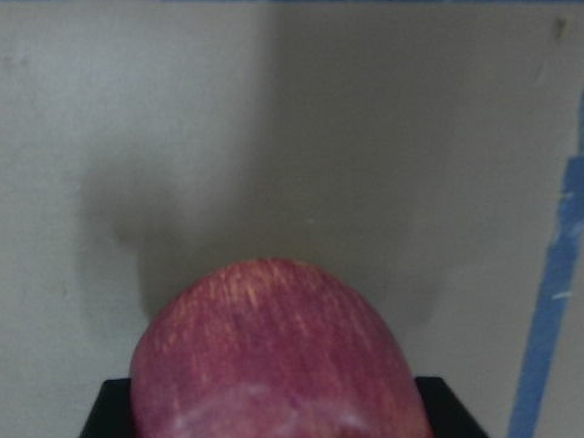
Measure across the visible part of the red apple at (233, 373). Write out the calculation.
True span ≈ 6.8 cm
Opposite edges: (131, 373), (409, 373)
Span in the image = 409 − 131 = 278 px
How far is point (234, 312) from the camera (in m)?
0.138
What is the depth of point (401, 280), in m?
0.171
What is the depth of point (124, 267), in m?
0.165
